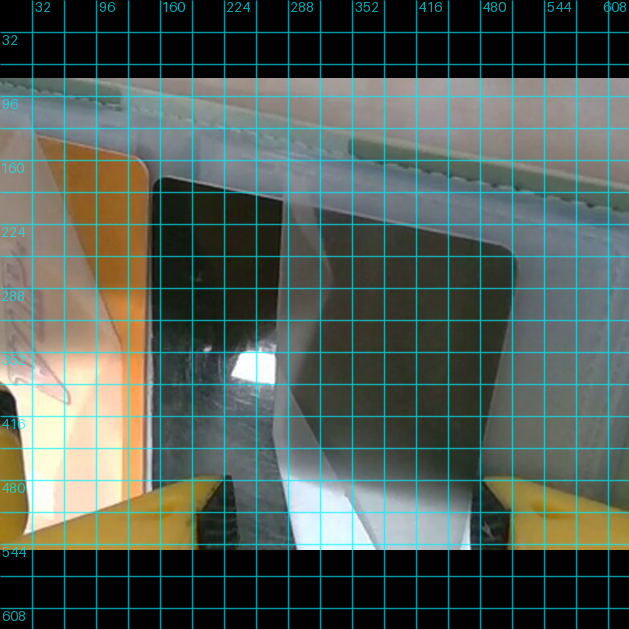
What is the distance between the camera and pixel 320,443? 10.4 cm
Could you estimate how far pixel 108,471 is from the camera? 12.9 cm
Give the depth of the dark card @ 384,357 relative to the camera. 9.4 cm
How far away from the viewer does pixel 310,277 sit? 9.5 cm
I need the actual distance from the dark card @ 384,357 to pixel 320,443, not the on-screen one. 2.0 cm
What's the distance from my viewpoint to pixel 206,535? 8.2 cm
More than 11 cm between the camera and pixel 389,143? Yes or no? No
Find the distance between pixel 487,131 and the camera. 8.3 cm
